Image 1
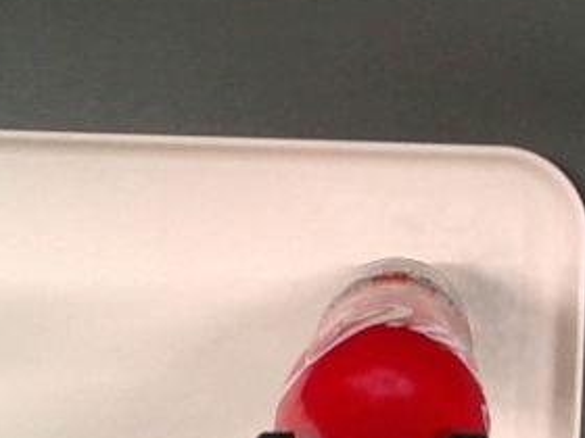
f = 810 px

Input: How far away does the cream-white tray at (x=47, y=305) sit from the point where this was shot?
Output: Approx. 33.4 cm.
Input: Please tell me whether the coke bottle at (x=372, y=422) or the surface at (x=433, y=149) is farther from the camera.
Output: The surface at (x=433, y=149).
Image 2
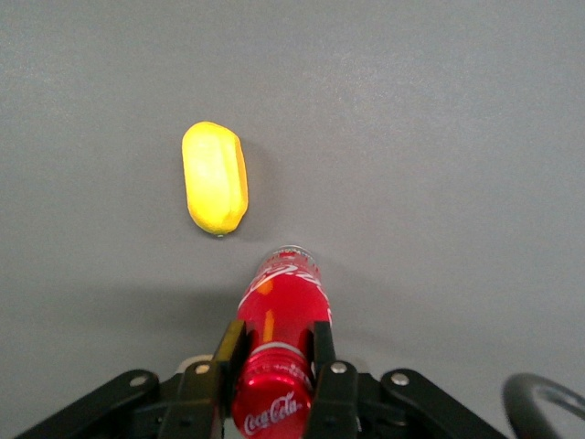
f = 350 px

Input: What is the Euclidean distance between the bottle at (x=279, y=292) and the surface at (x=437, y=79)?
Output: Approx. 22.6 cm.
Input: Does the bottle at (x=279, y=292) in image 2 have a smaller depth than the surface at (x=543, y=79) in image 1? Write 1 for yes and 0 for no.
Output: 1
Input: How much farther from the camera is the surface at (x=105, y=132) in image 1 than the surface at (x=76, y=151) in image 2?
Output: 5.0 cm.
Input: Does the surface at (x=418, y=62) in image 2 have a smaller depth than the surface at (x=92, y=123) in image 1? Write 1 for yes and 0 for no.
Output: 1
